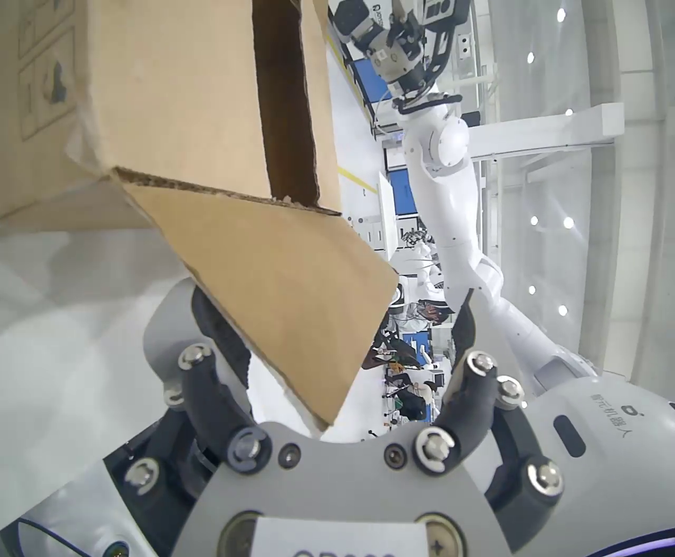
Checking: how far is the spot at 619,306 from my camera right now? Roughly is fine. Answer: Roughly 495 centimeters.
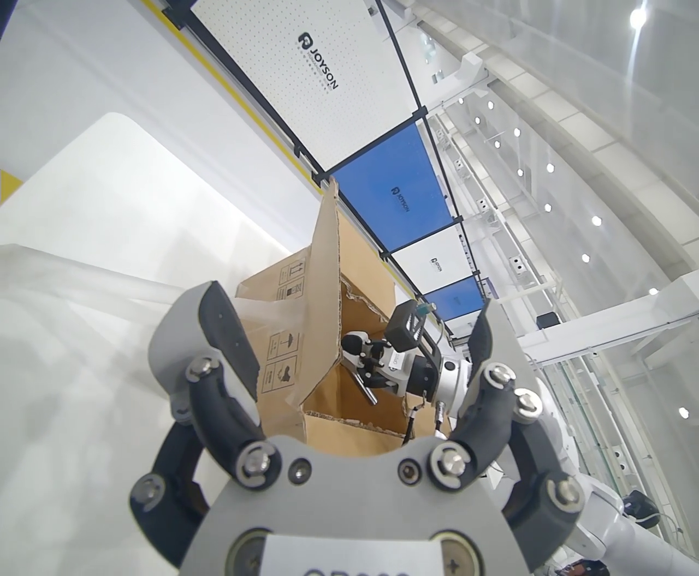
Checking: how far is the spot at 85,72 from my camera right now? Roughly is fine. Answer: Roughly 87 centimeters.
